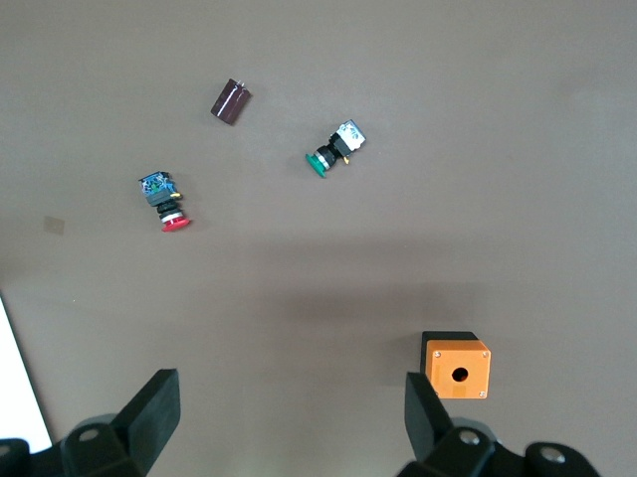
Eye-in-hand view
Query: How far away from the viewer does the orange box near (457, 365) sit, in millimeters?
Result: Somewhere near 514 millimeters.
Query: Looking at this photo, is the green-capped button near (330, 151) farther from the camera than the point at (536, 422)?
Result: No.
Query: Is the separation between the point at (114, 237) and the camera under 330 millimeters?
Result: No.
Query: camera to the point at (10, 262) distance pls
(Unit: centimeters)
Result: Somewhere near 56.7 centimeters.
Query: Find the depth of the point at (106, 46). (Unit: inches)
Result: Roughly 20.0 inches.
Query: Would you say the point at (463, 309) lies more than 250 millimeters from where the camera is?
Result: Yes.
